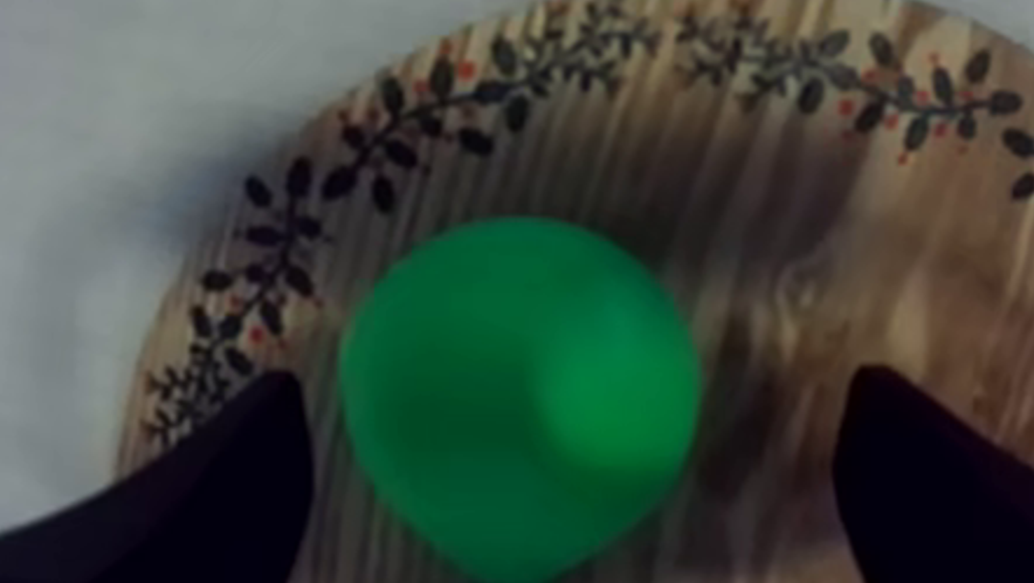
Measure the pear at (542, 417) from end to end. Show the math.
Actual size ≈ 6.9 cm
Endpoints: (409, 251), (630, 527)
Size in pixels = √((630 − 409)² + (527 − 251)²) = 354 px
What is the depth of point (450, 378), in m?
0.161
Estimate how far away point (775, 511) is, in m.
0.215
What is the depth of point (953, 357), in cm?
20.9
